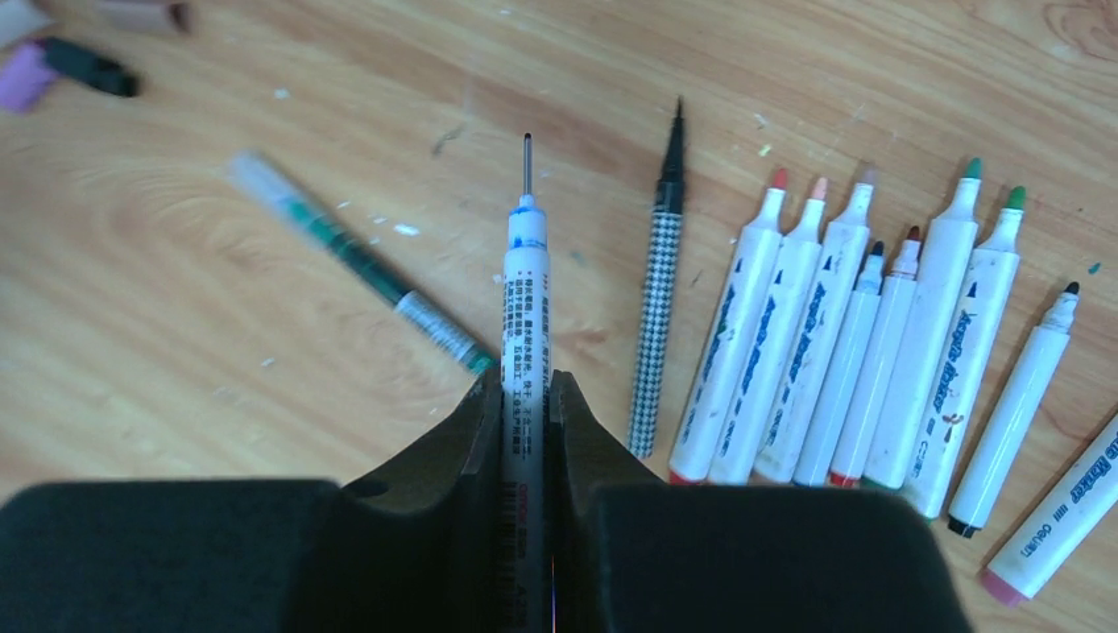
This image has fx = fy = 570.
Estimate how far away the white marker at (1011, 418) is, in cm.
17.8
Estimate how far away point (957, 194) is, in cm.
17.4
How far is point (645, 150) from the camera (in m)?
0.192
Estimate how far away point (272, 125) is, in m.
0.212
